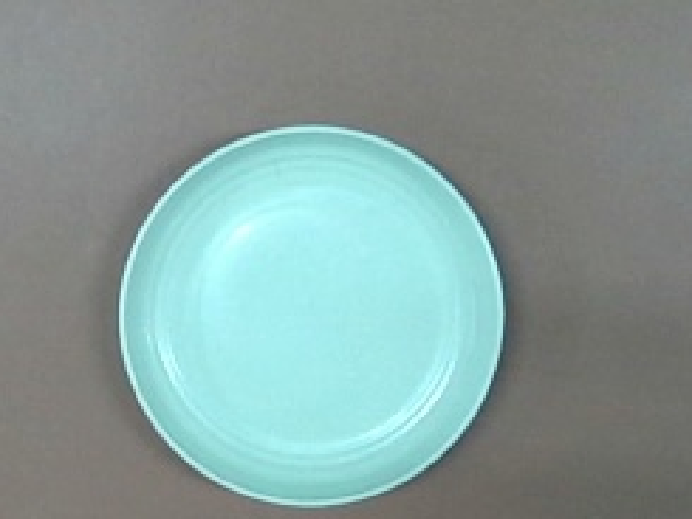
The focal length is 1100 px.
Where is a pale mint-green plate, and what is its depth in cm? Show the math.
Pixel: (312, 297)
Endpoints: (120, 315), (501, 315)
Size in pixels = 501 - 120 = 381 px
Actual size: about 19.9 cm
Depth = focal length * actual size / size in pixels = 1100 * 19.9 / 381 = 57.5 cm
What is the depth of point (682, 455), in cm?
59.6
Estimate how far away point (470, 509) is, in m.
0.607
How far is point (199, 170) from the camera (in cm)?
56.0
